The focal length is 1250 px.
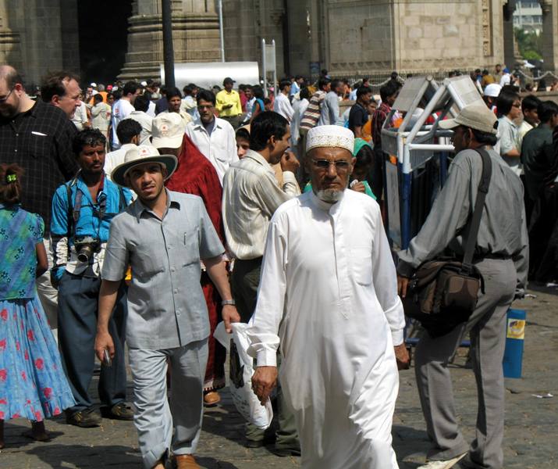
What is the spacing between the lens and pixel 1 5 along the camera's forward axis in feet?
149

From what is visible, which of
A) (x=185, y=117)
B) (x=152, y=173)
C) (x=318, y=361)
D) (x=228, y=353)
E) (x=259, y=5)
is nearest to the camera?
(x=318, y=361)

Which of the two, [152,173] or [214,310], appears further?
[214,310]

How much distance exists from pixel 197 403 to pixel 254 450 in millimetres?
706

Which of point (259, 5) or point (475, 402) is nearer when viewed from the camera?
point (475, 402)

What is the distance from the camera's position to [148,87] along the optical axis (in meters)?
27.7

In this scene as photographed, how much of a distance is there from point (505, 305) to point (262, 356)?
1809mm

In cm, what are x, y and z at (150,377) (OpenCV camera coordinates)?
(-65, 72, 632)

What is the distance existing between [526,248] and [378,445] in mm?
1886

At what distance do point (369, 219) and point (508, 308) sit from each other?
1.57 meters

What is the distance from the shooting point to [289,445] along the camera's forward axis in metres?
7.00

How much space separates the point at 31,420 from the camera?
24.4 ft

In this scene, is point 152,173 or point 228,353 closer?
point 152,173

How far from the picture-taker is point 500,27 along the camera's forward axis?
99.1 ft

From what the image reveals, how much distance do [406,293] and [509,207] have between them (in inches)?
27.6

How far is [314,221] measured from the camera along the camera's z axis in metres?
5.43

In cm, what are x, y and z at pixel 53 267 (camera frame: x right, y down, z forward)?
(-139, 20, 772)

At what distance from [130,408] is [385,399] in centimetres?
295

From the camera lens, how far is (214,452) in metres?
7.14

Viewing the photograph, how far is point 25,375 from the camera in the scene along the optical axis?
726 centimetres

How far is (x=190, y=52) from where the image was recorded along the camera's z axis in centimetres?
3556

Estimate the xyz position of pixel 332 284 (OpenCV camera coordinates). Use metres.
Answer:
(0.23, 0.22, 5.40)

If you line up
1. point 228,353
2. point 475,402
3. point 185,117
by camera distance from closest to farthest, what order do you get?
point 475,402, point 228,353, point 185,117
